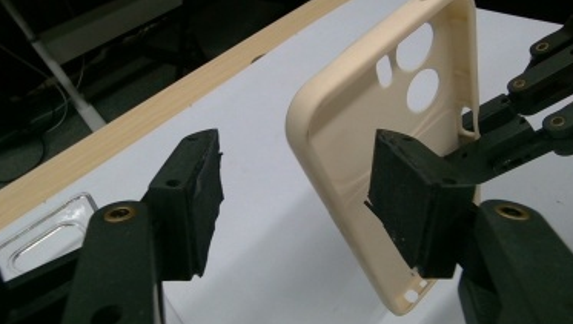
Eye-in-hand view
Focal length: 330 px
the spot at (x=475, y=152) camera distance: 0.157 m
excess range of the spot at (x=132, y=146) relative to the spot at (x=234, y=240): 0.100 m
estimated depth of the spot at (x=77, y=186): 0.365 m
camera range to the spot at (x=335, y=126): 0.115 m
measured depth of the spot at (x=346, y=232): 0.137 m
